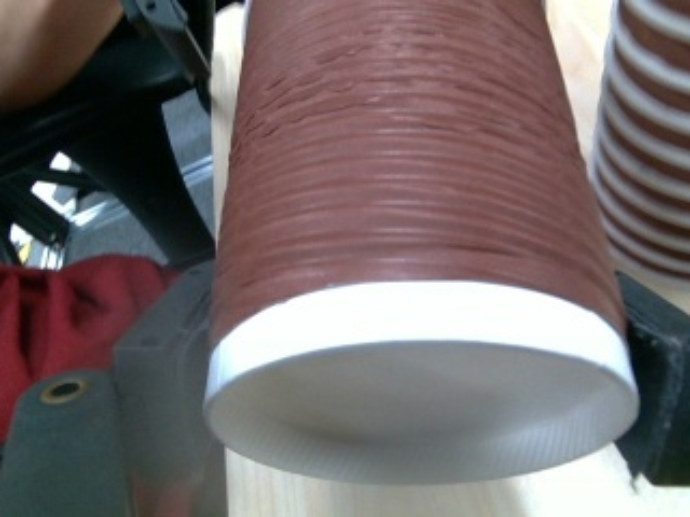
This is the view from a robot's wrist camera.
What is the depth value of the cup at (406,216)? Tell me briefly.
The camera sees the cup at (406,216) at a depth of 58 millimetres.
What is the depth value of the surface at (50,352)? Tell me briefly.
The camera sees the surface at (50,352) at a depth of 266 millimetres.
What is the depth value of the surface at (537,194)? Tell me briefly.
The camera sees the surface at (537,194) at a depth of 63 millimetres.
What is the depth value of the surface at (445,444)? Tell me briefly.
The camera sees the surface at (445,444) at a depth of 82 millimetres.
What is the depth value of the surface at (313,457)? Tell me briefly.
The camera sees the surface at (313,457) at a depth of 81 millimetres.
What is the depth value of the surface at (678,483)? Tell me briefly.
The camera sees the surface at (678,483) at a depth of 72 millimetres.
